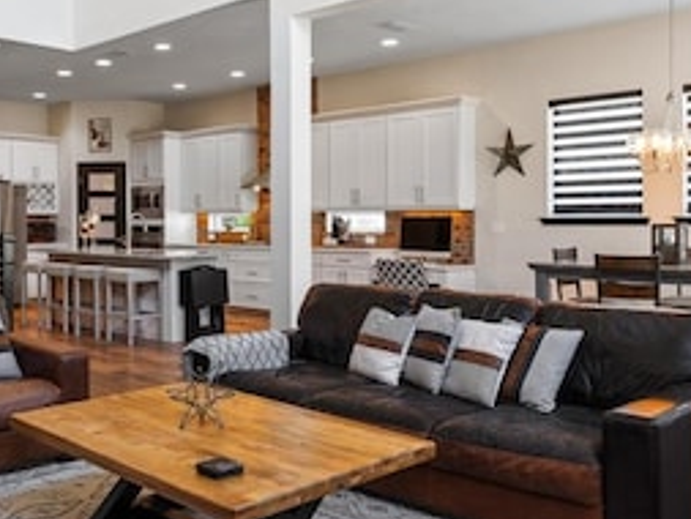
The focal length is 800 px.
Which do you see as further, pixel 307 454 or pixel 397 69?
pixel 397 69

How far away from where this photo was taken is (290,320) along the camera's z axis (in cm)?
570

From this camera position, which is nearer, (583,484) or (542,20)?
(583,484)

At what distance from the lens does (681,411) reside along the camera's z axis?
317 cm

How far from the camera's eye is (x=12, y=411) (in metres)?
3.74

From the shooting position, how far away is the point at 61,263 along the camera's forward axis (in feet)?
28.4

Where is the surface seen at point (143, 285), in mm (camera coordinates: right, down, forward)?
(-2125, 265, 8081)

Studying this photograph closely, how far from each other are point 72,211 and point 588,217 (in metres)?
7.07

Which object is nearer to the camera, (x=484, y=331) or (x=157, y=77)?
(x=484, y=331)

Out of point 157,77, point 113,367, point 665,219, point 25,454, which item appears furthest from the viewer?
point 157,77

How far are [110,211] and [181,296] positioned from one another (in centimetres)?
494

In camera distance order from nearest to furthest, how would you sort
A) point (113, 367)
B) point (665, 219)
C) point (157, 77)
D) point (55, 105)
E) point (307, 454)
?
point (307, 454), point (113, 367), point (665, 219), point (157, 77), point (55, 105)

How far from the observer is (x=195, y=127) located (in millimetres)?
11561

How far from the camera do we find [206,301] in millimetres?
6696

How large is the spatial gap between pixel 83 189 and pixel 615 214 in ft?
23.5

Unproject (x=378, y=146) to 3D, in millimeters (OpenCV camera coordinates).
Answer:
(321, -1302, 9177)

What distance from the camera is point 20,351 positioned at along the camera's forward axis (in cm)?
418

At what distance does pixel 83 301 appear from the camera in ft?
28.1

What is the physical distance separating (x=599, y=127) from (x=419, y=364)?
4.89m

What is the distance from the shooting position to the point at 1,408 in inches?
146

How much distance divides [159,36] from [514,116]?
377 cm

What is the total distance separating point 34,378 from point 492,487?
237 centimetres

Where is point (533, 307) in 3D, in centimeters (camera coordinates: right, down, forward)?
(88, 22, 406)
